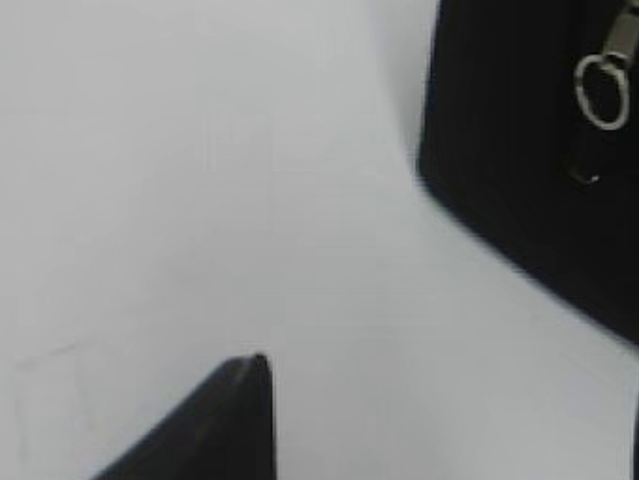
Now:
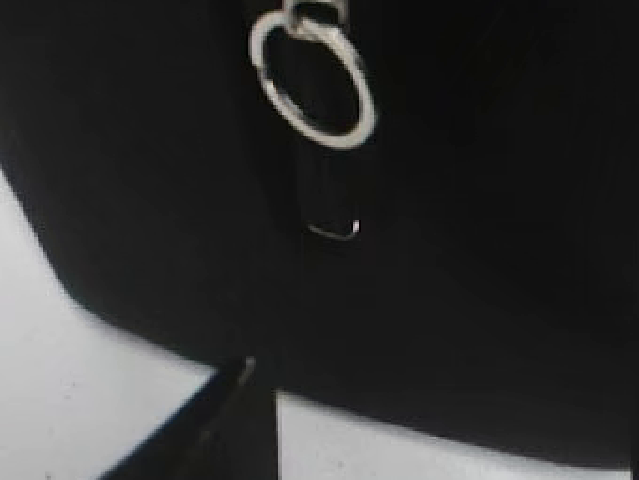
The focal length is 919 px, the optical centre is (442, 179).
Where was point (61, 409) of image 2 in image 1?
[422, 239]
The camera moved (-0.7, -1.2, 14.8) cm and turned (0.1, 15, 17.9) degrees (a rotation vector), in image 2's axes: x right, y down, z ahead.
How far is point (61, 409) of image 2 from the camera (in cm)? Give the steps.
Same point in image 1: (422, 239)
Lens distortion: small
Without the rotation = (422, 239) rotated by (-0.1, -15, -17.9) degrees = (199, 285)
Disparity in x = 199 − 61 = 138 px
Pixels from centre = 199 − 442 = -243 px
Depth = (focal length × move right − pixels from centre × move ahead) / disparity = (919 × (-0.7) − (-243) × 14.8) / 138 = (-643.3 − (-3596.4)) / 138 = 2953.1 / 138 = 21.4 cm
